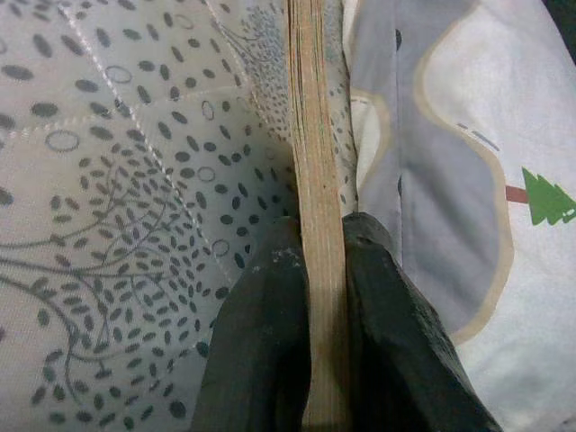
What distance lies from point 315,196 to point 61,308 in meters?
0.078

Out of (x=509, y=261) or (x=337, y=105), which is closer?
(x=509, y=261)

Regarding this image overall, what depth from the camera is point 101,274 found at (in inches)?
4.39

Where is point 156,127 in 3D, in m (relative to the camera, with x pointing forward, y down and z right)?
(0.143, -0.034, -0.052)

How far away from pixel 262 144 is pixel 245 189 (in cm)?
3.2

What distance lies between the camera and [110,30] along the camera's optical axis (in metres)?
0.139

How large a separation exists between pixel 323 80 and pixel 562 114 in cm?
23.7

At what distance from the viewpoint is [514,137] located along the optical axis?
0.241m

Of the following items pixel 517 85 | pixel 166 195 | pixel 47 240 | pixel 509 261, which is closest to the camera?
pixel 47 240

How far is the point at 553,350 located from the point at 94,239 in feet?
0.734

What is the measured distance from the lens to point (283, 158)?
0.658 feet

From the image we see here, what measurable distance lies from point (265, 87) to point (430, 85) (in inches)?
5.59

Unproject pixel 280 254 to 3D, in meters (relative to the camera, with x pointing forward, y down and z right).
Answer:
(0.073, 0.008, -0.002)

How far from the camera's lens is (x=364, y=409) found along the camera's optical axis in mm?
64

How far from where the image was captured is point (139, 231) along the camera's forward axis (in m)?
0.125

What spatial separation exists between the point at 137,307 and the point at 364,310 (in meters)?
0.084

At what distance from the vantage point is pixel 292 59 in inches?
3.84

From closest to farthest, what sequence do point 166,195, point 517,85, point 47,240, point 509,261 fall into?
point 47,240 → point 166,195 → point 509,261 → point 517,85

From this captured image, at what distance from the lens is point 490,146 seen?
0.243 m

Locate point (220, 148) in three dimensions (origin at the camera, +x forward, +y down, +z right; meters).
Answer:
(0.167, -0.031, -0.031)

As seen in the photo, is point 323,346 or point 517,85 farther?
point 517,85

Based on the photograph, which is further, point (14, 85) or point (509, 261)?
point (509, 261)

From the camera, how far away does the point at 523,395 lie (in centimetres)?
19.3
